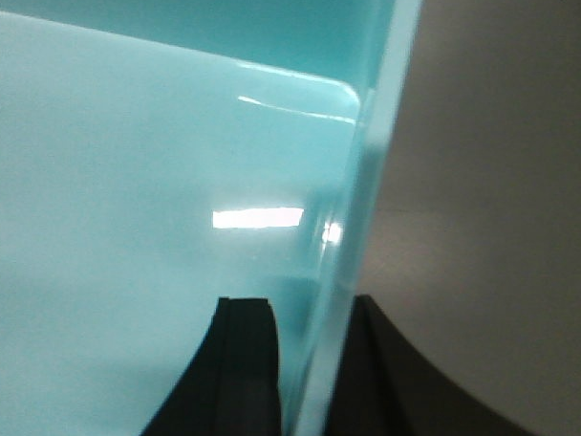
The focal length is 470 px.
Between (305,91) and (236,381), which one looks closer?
(236,381)

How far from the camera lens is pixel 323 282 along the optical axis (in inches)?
7.38

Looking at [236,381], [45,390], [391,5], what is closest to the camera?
[236,381]

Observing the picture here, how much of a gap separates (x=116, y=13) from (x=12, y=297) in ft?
0.377

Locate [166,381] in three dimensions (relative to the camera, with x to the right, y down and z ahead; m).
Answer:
(-0.048, 0.063, 0.186)

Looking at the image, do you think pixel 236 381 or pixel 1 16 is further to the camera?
pixel 1 16

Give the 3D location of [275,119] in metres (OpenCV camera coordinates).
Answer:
(-0.006, -0.040, 0.191)

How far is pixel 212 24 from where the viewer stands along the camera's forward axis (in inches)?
6.87

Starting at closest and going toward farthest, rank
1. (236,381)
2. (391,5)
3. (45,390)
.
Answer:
(236,381) < (391,5) < (45,390)

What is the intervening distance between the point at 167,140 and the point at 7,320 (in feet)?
0.298

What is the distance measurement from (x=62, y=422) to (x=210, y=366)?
4.92 inches

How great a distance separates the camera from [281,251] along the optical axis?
0.192 metres

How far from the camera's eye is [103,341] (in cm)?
18.1

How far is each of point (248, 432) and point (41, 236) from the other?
144 millimetres

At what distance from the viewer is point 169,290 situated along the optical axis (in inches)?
7.26

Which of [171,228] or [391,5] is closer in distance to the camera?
[391,5]

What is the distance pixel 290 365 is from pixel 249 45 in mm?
125

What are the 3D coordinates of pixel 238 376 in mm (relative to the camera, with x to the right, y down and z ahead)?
(-9, 27, 84)

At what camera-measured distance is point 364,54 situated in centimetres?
16.7

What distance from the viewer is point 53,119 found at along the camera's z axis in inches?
7.25

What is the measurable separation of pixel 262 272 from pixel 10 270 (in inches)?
3.76

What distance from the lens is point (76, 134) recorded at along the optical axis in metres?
0.184

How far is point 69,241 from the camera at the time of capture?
182 millimetres
